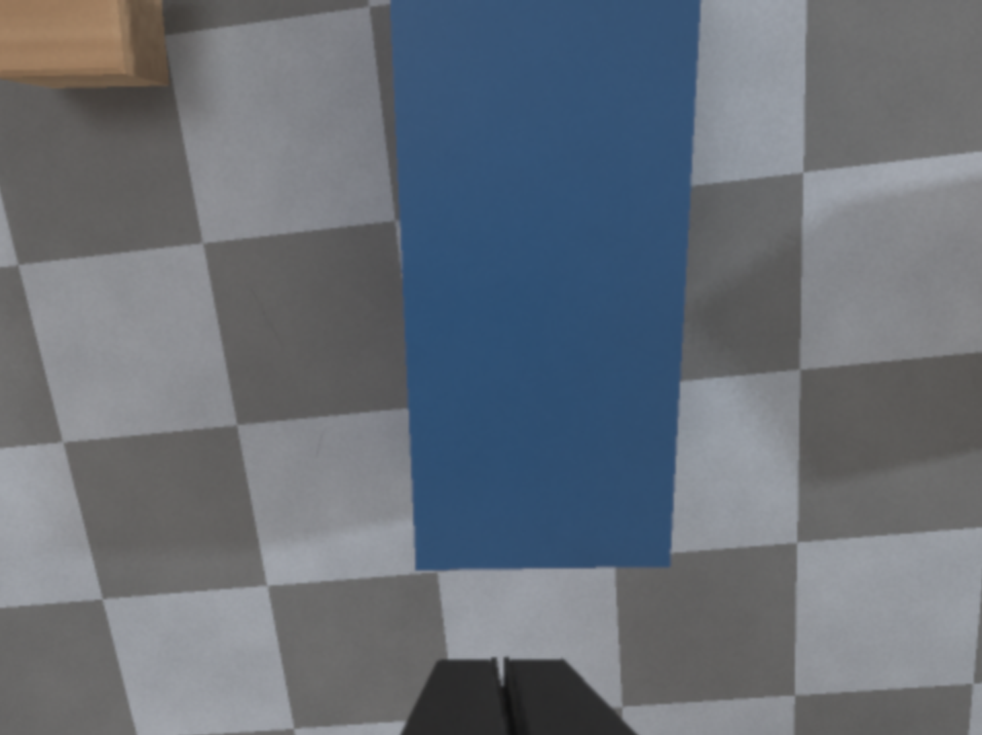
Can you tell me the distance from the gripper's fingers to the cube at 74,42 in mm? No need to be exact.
131

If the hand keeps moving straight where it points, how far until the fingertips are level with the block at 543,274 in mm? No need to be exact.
51

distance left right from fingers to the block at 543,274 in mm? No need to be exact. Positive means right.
12

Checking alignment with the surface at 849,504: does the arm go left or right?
right

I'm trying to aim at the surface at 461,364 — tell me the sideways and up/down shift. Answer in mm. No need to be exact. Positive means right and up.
(-2, 27)

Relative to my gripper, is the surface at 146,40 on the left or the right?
left

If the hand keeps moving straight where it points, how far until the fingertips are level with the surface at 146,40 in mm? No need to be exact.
87

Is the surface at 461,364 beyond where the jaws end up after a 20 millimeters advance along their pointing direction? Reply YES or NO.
YES

